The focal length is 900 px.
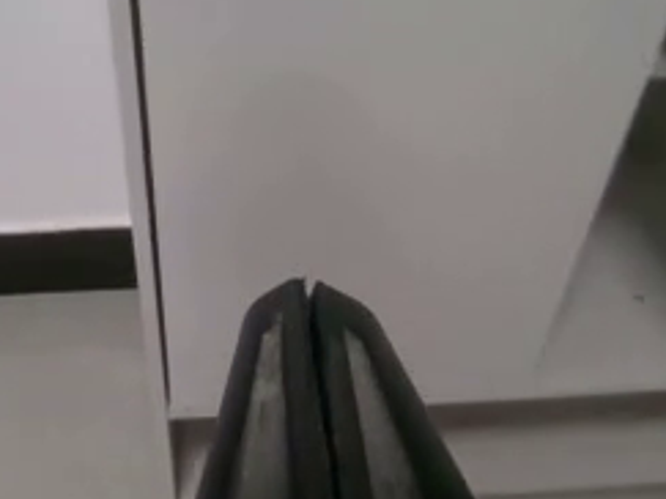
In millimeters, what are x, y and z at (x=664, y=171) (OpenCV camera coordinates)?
(296, -68, 849)

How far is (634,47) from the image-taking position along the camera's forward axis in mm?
483

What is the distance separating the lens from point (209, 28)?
0.426 metres

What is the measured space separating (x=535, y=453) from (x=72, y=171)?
1.603 ft

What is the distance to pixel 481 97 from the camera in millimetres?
484

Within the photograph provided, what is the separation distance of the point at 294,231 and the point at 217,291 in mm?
62

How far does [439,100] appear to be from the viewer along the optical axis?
18.90 inches

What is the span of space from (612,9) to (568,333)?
310 millimetres

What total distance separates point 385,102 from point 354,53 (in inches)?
1.35

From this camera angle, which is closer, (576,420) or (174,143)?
(174,143)

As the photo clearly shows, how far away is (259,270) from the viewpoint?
53.2 centimetres

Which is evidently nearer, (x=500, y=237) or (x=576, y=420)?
(x=500, y=237)

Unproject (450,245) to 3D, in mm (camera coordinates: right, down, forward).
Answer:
(69, -1, 550)

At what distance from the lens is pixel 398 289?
566 mm

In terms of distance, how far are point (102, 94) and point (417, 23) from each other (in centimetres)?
39.2

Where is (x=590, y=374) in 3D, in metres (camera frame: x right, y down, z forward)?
(0.191, 0.095, 0.684)

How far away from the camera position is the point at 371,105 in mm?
474

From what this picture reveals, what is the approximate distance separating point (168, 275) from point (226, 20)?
0.527ft

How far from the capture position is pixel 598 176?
534mm

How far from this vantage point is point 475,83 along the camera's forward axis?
1.569 ft
